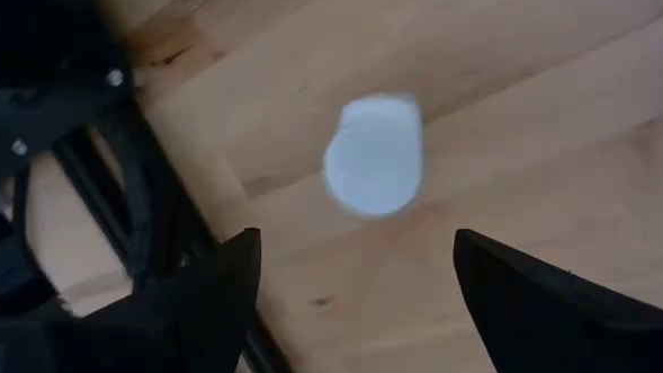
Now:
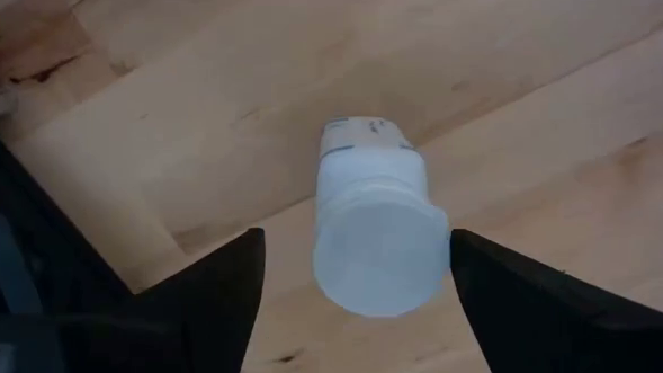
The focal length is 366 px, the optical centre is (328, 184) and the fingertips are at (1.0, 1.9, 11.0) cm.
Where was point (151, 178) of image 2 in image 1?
[230, 136]
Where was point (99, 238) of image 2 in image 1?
[192, 181]
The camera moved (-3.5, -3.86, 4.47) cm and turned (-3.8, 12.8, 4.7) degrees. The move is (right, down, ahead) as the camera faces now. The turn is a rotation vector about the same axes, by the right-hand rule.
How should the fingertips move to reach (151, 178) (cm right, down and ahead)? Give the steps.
In image 1: (230, 136)
Lens distortion: small
With the camera's turn undone = (230, 136) rotated by (3.8, -12.8, -4.7) degrees = (128, 118)
Shift in y = 118 - 178 = -60 px
Pixels from centre = 118 - 184 = -66 px
Depth = (focal length × move down - pixels from centre × move ahead) / shift = (366 × (-3.86) - (-66) × 4.47) / (-60) = (-1412.76 - (-295.02)) / (-60) = -1117.74 / (-60) = 18.6 cm
Right of the camera = (x - centre x) × depth / focal length = (151 - 328) × 18.6 / 366 = -9.0 cm
Down from the camera = (y - centre y) × depth / focal length = (178 - 184) × 18.6 / 366 = -0.3 cm
From the fingertips = (right, down, depth) - fingertips = (-9.0, -0.3, 18.6) - (1.0, 1.9, 11.0) = (-10.0, -2.2, 7.6) cm
Between the fingers? no
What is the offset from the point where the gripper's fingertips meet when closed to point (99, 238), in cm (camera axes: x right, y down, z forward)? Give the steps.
In image 1: (192, 181)
Lens distortion: small
With the camera's turn undone = (192, 181) rotated by (3.8, -12.8, -4.7) degrees = (88, 171)
Shift in y = 171 - 238 = -67 px
Pixels from centre = 171 - 184 = -13 px
Depth = (focal length × move down - pixels from centre × move ahead) / shift = (366 × (-3.86) - (-13) × 4.47) / (-67) = (-1412.76 - (-58.11)) / (-67) = -1354.65 / (-67) = 20.2 cm
Right of the camera = (x - centre x) × depth / focal length = (99 - 328) × 20.2 / 366 = -12.6 cm
Down from the camera = (y - centre y) × depth / focal length = (238 - 184) × 20.2 / 366 = 3.0 cm
From the fingertips = (right, down, depth) - fingertips = (-12.6, 3.0, 20.2) - (1.0, 1.9, 11.0) = (-13.6, 1.1, 9.2) cm
Between the fingers? no
